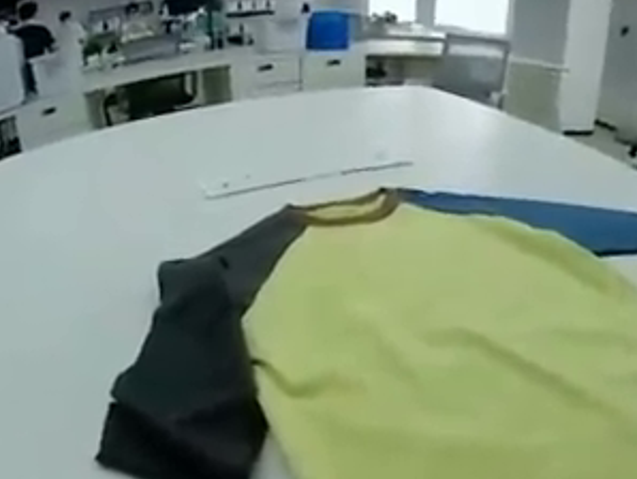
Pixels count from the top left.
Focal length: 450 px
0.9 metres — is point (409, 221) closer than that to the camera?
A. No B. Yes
B
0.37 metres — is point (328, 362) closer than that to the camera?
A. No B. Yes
B
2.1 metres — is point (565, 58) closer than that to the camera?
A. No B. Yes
A
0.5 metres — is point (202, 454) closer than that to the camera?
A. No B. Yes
B
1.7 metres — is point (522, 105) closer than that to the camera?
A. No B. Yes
A
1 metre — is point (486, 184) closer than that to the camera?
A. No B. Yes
B
